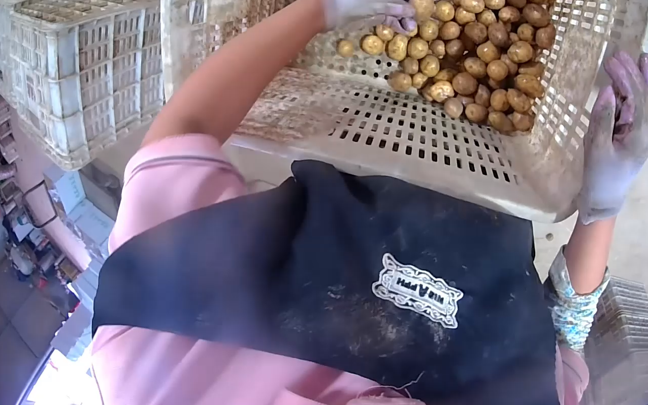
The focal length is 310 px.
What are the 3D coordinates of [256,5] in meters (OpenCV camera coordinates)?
(-0.122, -0.329, 0.445)

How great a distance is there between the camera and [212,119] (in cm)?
29.6

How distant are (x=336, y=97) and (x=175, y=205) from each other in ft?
1.14

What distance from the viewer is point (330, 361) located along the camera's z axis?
0.15 meters

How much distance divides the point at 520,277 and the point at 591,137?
5.74 inches

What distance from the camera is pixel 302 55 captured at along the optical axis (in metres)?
0.55

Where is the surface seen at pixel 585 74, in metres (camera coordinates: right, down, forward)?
(0.317, -0.151, 0.255)

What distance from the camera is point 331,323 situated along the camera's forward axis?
0.532 feet

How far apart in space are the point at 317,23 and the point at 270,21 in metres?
0.06

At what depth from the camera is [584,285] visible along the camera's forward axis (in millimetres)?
250

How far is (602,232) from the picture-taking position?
227 millimetres

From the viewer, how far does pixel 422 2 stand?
317 millimetres

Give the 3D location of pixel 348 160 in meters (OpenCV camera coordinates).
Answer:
(0.027, -0.046, 0.337)

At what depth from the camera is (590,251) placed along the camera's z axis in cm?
24.0

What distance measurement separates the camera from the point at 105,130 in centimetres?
51.1
